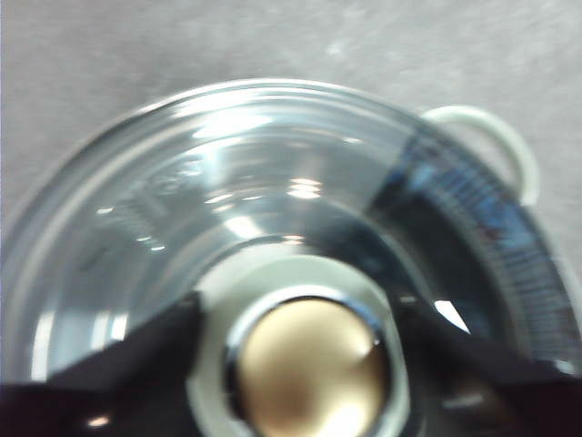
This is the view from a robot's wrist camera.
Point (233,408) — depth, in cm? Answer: Around 11.1 cm.
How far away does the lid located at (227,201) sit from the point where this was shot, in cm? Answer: About 21.2 cm from the camera.
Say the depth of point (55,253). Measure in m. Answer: Close to 0.169 m.
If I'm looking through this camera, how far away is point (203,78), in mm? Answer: It's 343 mm away.
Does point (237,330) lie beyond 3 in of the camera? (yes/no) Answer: yes
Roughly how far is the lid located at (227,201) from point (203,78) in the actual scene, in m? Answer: About 0.174 m.
